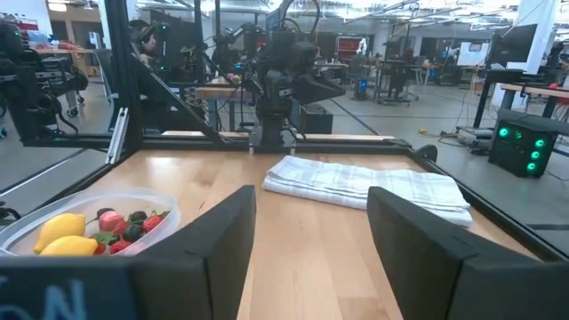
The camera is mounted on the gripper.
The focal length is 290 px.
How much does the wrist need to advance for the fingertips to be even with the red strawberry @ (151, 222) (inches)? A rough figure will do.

8in

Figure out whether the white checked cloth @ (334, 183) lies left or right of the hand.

Right

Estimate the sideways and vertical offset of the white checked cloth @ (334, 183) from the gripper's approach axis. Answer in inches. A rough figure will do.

3in right; 7in down

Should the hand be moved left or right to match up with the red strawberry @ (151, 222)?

Left

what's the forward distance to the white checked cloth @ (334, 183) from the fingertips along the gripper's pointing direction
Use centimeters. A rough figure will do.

40cm

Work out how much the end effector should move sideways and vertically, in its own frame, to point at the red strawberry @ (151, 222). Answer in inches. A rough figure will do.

7in left; 6in down

